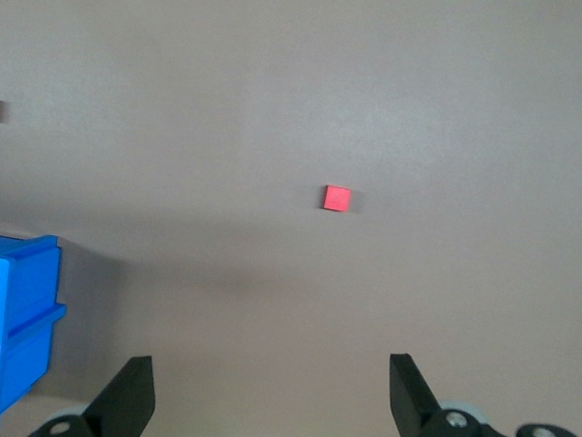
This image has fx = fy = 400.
Estimate how far the spot at pixel (562, 327) lies from the spot at pixel (464, 282) in the physical scene.
A: 18.7 centimetres
B: 11.0 centimetres
-> A
Find the real distance, not the image one, between the spot at pixel (412, 225) and the spot at pixel (542, 300).
A: 13.4 centimetres
B: 7.1 centimetres
C: 25.4 centimetres
D: 3.7 centimetres
-> C
Find the distance between the spot at pixel (542, 300) and the camera.
A: 143.8 centimetres
B: 65.5 centimetres
-> B
Distance of the spot at pixel (465, 352) from the lens?
A: 38.3 centimetres
B: 67.2 centimetres
-> B
Give me the depth of the spot at pixel (412, 225).
A: 41.5 centimetres
B: 64.7 centimetres
-> B
Taking 100 centimetres as the threshold, is the spot at pixel (445, 47) beyond it from the camera?
A: Yes
B: No
-> B
